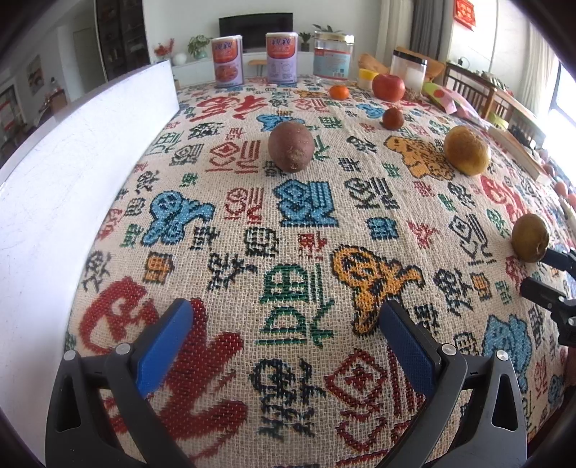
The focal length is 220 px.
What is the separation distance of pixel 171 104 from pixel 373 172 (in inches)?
12.49

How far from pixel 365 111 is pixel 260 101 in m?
0.17

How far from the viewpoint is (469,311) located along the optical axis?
0.11 meters

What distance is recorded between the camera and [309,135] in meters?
0.17

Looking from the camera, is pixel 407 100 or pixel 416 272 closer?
pixel 416 272

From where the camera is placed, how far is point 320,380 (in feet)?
0.29

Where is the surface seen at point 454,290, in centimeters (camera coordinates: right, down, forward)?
(11.4, 3.8, 11.8)

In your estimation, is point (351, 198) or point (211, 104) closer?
point (351, 198)

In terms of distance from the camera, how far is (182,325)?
94 mm

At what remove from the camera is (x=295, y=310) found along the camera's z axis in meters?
0.11

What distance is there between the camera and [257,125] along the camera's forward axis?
0.25m

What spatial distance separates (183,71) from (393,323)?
311.7 centimetres

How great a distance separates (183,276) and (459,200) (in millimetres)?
252

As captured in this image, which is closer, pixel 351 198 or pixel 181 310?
pixel 181 310

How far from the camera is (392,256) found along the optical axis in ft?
0.44

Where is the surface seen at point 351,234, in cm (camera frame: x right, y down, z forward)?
(4.3, 0.0, 14.6)

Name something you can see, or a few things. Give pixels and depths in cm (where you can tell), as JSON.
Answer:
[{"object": "sweet potato", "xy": [291, 146], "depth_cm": 15.9}, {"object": "brown fruit", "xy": [530, 237]}, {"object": "white board", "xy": [72, 180]}]

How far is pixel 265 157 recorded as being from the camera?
202 millimetres
